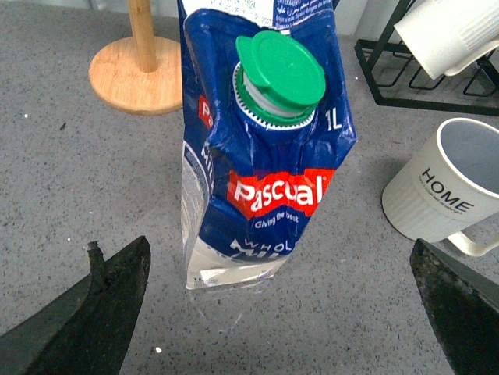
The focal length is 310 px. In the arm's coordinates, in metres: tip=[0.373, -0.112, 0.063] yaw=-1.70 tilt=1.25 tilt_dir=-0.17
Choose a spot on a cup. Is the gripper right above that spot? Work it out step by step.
Cup: pixel (444, 191)
Spot straight below the gripper: (229, 367)
Gap right in the image ≈ 0.158 m
Gap up in the image ≈ 0.110 m
Image right, in the arm's axes = (cos(yaw), sin(yaw)) = (cos(-1.70), sin(-1.70)) = (-0.129, -0.992)
Image up, in the arm's axes = (-sin(yaw), cos(yaw)) = (0.992, -0.129)
Move = gap right * image right + gap up * image up = 0.158 * (-0.129, -0.992) + 0.110 * (0.992, -0.129) = (0.089, -0.171) m
Goal = tip + move = (0.373, -0.112) + (0.089, -0.171) = (0.462, -0.283) m
Length of the move = sqrt(0.089^2 + (-0.171)^2) = 0.193 m
Lined up (within 0.02 m)? 0.193 >= 0.02, so no
